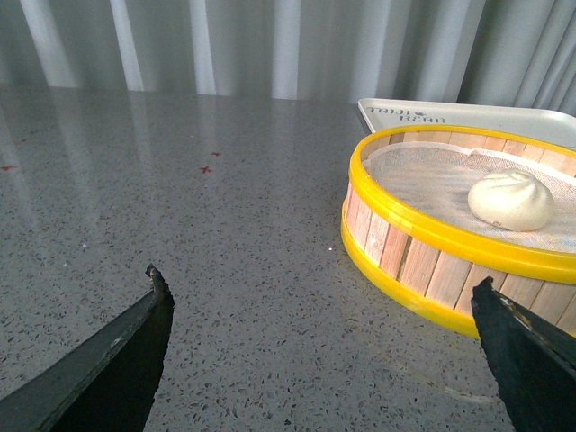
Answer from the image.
Is the spot at (575, 184) nearer than 19 centimetres to the camera or not?
Nope.
Is the spot at (431, 314) nearer than 10 centimetres to the camera or not?
Nope.
Is the spot at (175, 214) nearer than 23 centimetres to the camera or not?
Nope.
Is the spot at (305, 51) nearer than 30 centimetres to the camera or not?
Nope.
Is the spot at (166, 210) nearer than 46 centimetres to the camera or not?
Yep.
Is the spot at (60, 192) nearer than 18 centimetres to the camera or not?
Nope.
Judge whether the spot at (304, 271) lies more than 40 centimetres away from the camera.
Nope.
How far from the spot at (166, 210) is the spot at (431, 314)? Give it in cm. Reply in plain English.
Roughly 24.0 centimetres in a straight line.
